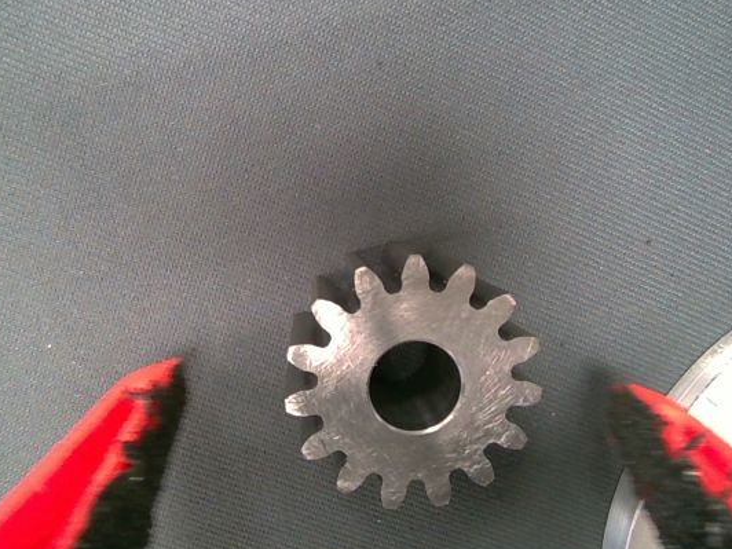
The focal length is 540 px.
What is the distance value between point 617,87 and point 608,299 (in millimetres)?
43

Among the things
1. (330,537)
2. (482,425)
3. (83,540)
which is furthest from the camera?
(330,537)

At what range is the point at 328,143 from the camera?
0.104 m

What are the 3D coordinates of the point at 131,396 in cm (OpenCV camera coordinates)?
(-3.6, 1.9, 8.0)

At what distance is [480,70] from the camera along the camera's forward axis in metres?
0.105

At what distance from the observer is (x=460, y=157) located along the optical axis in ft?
0.352

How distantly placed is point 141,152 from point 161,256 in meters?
0.021

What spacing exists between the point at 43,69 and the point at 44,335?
0.051 meters

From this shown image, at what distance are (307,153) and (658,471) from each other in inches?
3.16

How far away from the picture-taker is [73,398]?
0.351 ft

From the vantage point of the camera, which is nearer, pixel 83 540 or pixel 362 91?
pixel 83 540

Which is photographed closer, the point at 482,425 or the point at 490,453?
the point at 482,425

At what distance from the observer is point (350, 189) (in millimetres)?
106

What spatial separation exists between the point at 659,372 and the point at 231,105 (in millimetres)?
105

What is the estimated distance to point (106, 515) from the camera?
0.217 feet

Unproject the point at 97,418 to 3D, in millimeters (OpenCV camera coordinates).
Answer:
(-38, 21, 75)

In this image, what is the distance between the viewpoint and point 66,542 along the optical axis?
0.060m

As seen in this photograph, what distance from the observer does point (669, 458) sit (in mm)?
80

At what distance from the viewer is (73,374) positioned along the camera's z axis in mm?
106

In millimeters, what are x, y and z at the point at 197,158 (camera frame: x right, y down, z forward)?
(-33, -22, 102)

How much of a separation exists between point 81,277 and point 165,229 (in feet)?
0.063

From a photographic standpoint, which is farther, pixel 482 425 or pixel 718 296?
pixel 718 296

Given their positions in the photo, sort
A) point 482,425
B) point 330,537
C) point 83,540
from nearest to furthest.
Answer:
point 83,540 < point 482,425 < point 330,537
